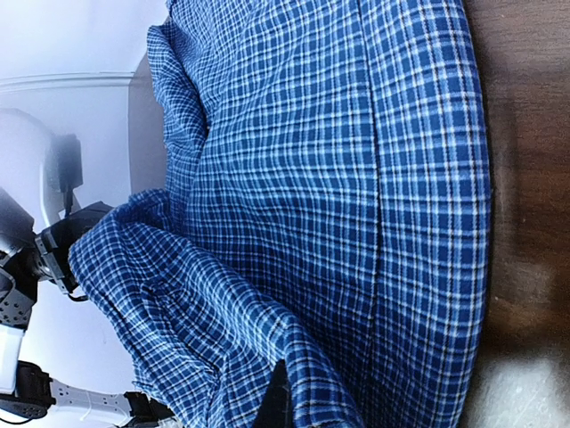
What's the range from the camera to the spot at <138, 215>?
About 23.0 cm
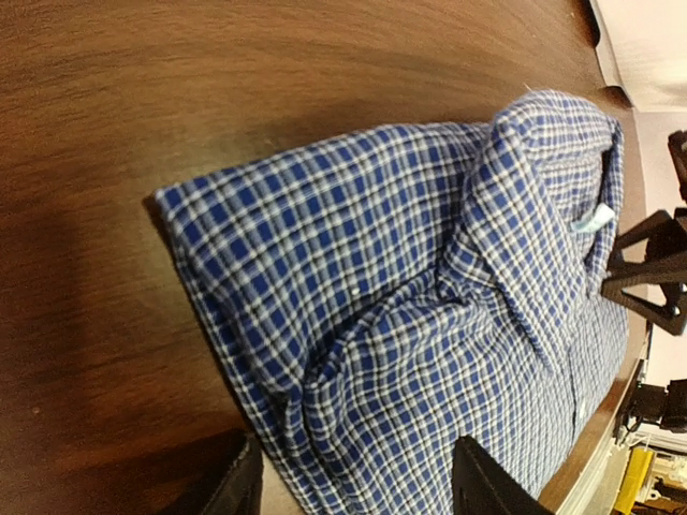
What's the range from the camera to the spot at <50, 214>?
About 6.2 cm
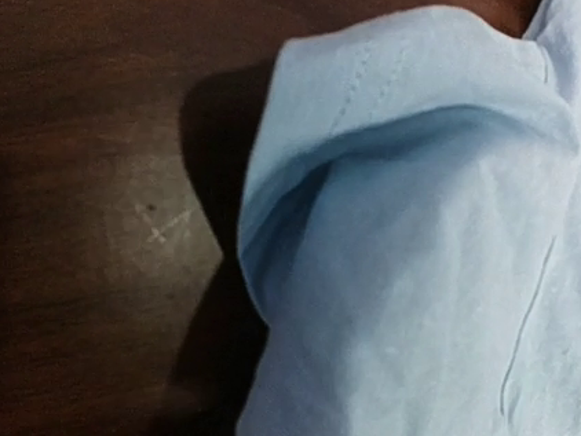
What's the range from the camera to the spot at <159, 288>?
About 9.4 cm
